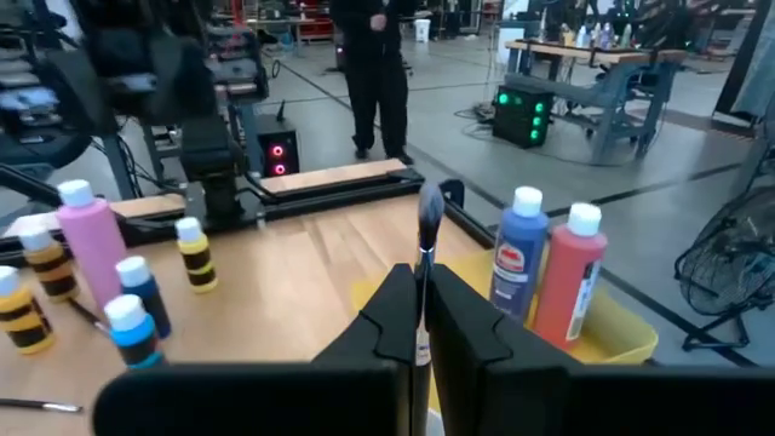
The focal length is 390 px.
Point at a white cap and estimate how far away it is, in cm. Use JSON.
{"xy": [585, 217], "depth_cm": 36.6}
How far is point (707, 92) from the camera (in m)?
4.793
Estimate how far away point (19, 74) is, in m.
0.263
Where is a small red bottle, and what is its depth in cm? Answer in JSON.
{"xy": [577, 244], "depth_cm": 37.1}
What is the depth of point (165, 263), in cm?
57.9
